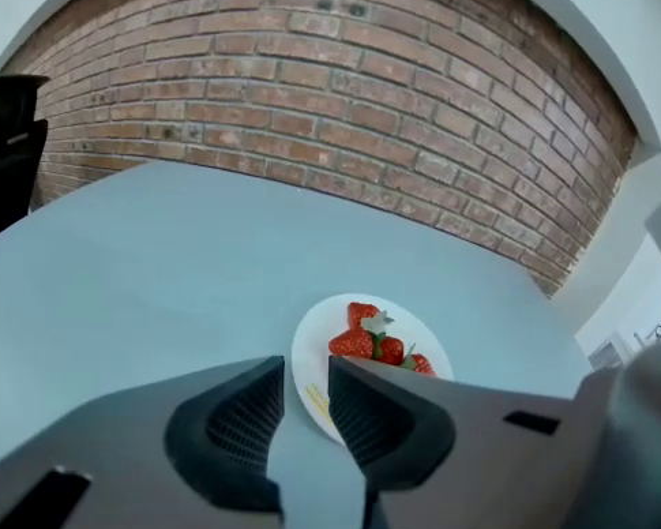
Can you tell me which is farther away, point <157, 183> or point <241, 150>?
Point <241, 150>
Say the depth of point <248, 168>. Measure in millimeters.
471 mm
Which is the more faraway one, point <457, 108> or point <231, 246>?
Point <457, 108>
Judge whether point <300, 212> lies more than 600 mm away from the camera. Yes or no?
No
